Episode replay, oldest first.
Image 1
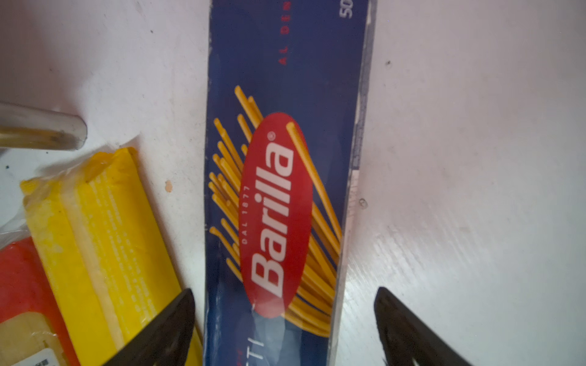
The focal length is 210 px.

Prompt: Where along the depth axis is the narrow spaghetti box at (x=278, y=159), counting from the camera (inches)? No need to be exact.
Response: 3 inches

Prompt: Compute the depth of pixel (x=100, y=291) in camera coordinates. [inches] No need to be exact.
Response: 5 inches

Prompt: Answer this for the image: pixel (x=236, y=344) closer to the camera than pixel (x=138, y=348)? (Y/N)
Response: N

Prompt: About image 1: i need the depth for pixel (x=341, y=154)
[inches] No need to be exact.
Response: 3 inches

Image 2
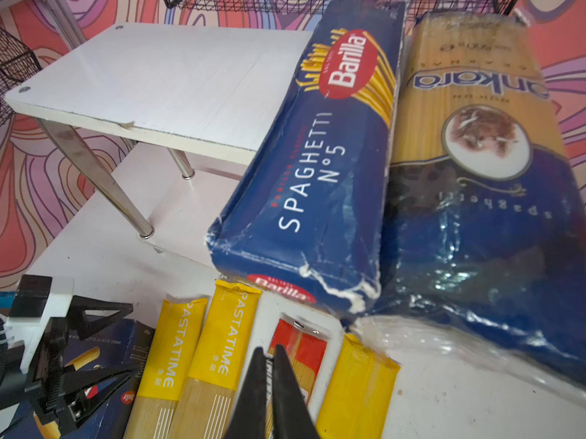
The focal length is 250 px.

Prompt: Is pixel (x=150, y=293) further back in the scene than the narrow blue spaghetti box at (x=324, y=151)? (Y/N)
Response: Y

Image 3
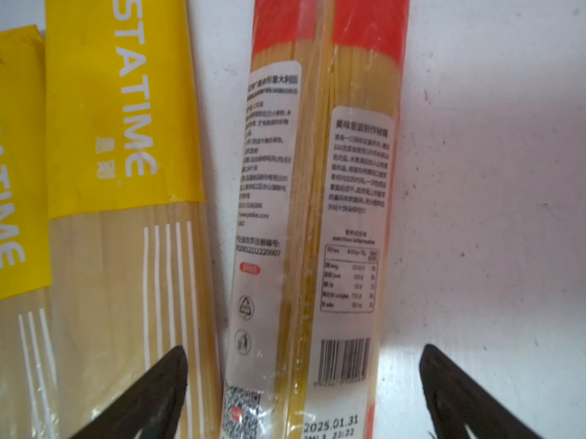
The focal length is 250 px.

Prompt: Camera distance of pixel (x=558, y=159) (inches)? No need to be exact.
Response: 5 inches

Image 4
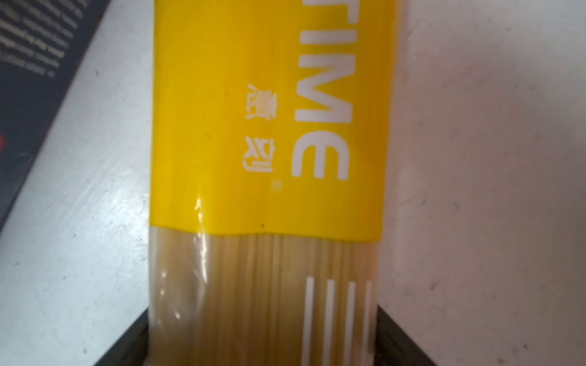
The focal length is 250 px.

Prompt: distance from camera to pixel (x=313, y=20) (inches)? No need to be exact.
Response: 3 inches

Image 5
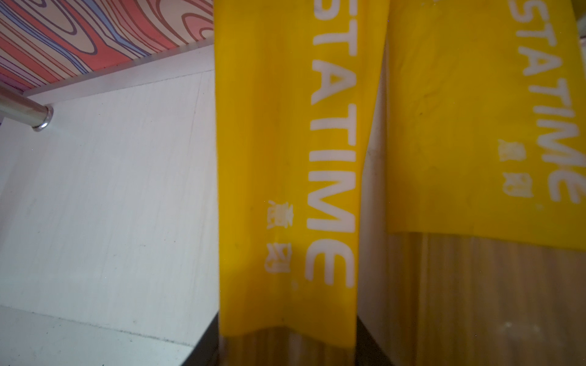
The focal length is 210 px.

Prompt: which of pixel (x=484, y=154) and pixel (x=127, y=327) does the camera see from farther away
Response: pixel (x=127, y=327)

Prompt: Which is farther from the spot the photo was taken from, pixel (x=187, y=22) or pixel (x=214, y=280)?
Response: pixel (x=187, y=22)

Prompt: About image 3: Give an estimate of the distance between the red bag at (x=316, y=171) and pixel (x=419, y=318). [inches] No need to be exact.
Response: 4 inches

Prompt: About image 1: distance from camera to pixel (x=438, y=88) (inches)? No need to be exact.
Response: 4 inches

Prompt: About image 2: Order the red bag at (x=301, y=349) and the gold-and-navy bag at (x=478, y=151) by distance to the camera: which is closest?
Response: the gold-and-navy bag

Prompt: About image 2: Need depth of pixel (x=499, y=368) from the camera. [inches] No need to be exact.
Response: 4 inches

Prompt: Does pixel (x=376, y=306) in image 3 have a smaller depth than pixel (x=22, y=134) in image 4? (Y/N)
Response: N

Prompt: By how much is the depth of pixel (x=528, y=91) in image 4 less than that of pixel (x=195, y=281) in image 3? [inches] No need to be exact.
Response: 1 inch

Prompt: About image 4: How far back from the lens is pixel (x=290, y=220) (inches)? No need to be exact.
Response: 3 inches

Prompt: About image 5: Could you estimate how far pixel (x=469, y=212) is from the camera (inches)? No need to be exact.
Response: 3 inches

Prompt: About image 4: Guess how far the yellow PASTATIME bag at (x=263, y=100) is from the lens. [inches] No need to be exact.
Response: 3 inches

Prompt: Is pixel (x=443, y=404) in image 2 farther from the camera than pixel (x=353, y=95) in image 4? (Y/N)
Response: Y

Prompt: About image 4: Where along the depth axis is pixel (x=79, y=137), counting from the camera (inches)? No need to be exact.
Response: 3 inches

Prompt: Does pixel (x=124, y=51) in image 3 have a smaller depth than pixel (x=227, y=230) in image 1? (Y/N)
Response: N

